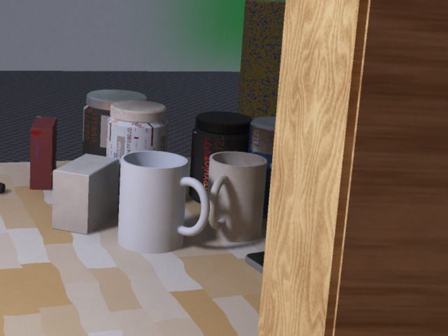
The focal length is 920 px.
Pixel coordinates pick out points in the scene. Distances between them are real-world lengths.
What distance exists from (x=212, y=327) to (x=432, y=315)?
37.2cm

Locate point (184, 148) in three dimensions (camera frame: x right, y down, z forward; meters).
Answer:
(-0.170, -0.083, 3.967)

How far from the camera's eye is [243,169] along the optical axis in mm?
1070

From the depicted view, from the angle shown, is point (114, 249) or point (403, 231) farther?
point (114, 249)

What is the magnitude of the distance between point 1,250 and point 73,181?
11.6 centimetres

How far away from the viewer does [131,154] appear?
3.510 ft

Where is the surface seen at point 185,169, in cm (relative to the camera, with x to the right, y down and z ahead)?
(-4.3, 0.1, 104.2)

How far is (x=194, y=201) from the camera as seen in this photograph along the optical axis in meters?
1.238

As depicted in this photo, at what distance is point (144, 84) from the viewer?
534.2 cm

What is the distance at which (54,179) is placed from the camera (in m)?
1.078

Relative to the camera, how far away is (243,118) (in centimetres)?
122.4

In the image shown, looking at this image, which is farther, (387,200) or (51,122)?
(51,122)

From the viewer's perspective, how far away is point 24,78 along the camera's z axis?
17.256 feet

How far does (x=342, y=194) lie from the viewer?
50.1 centimetres

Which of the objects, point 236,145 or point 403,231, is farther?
point 236,145

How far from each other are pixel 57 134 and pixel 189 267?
3.134 meters

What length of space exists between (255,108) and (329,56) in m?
3.286
